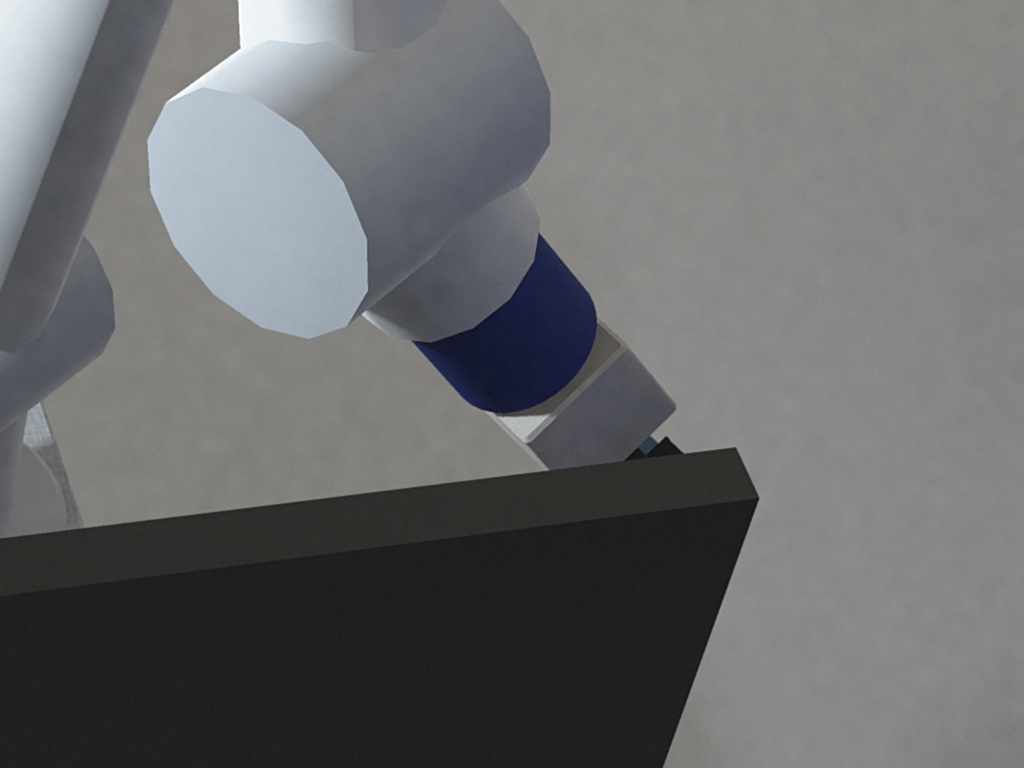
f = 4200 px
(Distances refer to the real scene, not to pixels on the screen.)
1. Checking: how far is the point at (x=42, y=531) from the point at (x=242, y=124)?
0.57 meters
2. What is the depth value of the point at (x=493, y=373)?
1.44 meters
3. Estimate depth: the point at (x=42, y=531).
1.86 meters
